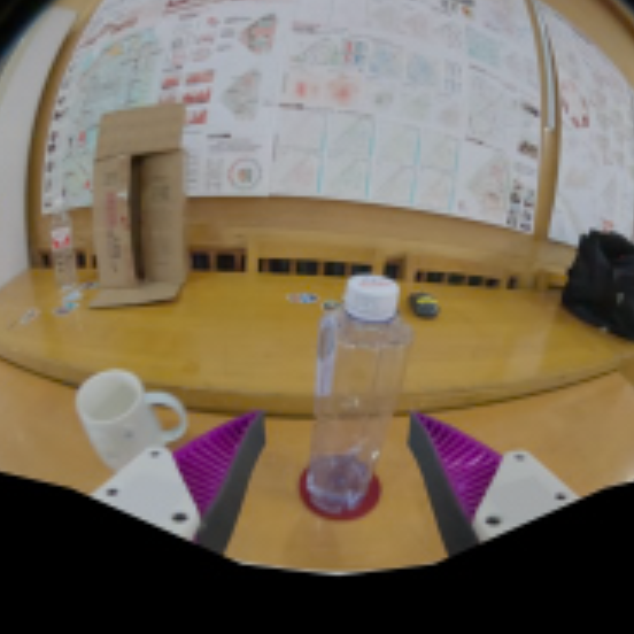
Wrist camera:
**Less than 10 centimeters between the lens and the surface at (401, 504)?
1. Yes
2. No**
2. No

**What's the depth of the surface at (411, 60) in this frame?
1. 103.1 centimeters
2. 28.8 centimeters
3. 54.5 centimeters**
3. 54.5 centimeters

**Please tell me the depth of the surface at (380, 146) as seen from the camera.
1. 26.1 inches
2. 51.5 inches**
1. 26.1 inches

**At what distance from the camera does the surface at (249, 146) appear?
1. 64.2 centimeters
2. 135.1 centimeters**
1. 64.2 centimeters

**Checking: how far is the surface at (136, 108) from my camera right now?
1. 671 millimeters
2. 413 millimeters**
2. 413 millimeters

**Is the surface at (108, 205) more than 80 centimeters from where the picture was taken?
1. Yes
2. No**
2. No

